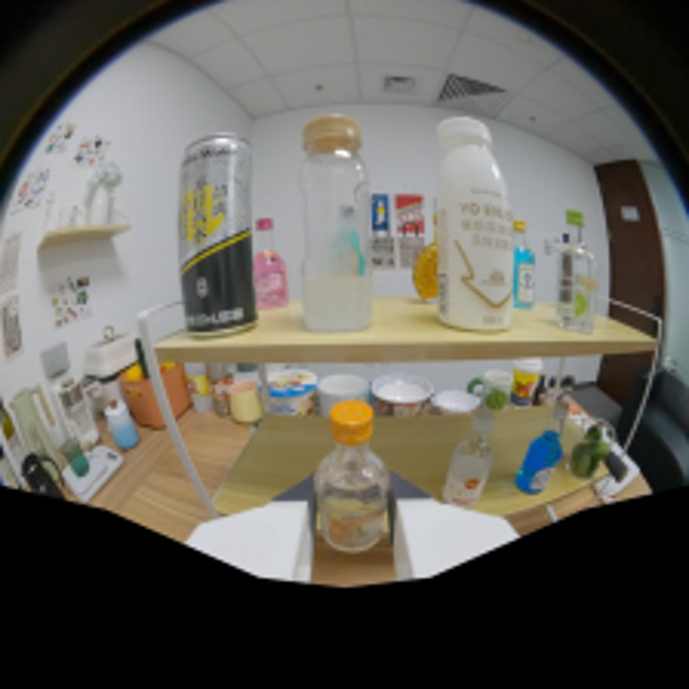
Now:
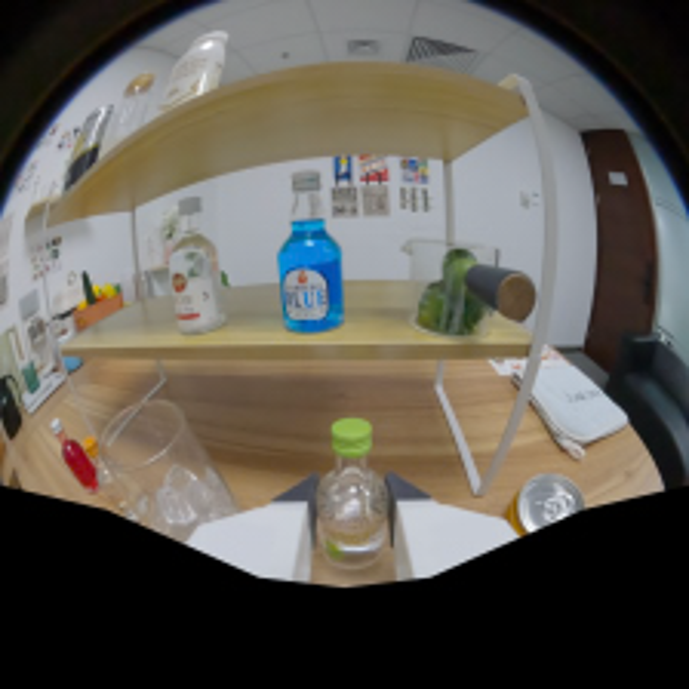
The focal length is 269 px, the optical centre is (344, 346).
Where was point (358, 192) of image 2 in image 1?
[395, 243]
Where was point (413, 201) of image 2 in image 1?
hidden
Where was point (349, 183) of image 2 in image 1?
[386, 233]
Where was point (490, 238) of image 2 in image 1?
hidden
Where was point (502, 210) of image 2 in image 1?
hidden
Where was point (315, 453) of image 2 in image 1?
hidden
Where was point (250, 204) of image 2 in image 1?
[286, 250]
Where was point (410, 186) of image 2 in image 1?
hidden
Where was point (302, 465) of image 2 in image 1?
hidden
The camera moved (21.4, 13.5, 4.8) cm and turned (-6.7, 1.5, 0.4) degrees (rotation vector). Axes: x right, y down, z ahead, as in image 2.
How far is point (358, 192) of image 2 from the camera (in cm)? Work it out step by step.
Match in image 1: (395, 243)
Lens distortion: too large to triangulate
Depth by eye ≈ 165.4 cm
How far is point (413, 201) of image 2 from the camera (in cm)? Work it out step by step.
Match in image 1: hidden, so can't triangulate
Depth by eye ≈ 165.3 cm
